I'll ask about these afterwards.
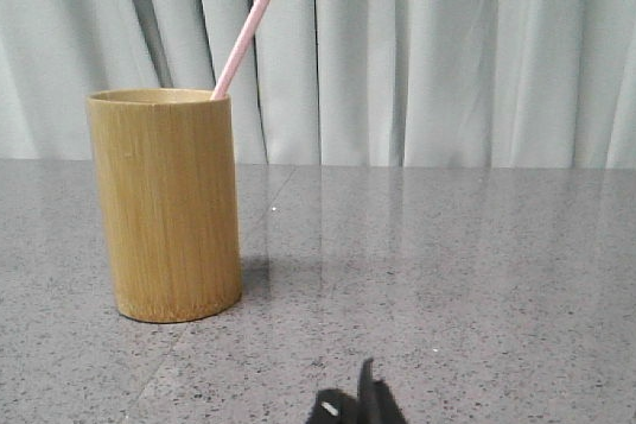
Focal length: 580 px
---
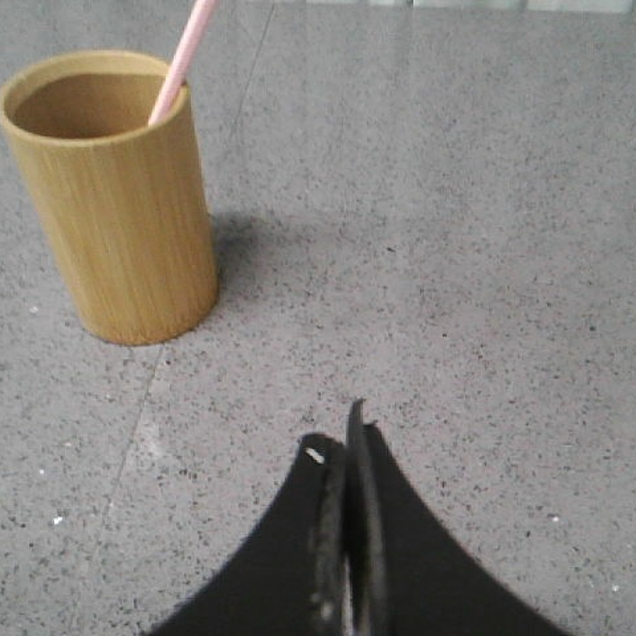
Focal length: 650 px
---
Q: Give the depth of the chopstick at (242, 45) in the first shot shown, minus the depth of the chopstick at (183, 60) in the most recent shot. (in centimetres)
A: 5.9 cm
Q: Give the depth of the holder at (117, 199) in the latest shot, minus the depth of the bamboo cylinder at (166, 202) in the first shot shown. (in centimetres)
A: -4.4 cm
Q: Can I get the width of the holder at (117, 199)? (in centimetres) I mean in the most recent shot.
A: 7.9 cm
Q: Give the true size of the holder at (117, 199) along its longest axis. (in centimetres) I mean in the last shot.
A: 15.0 cm
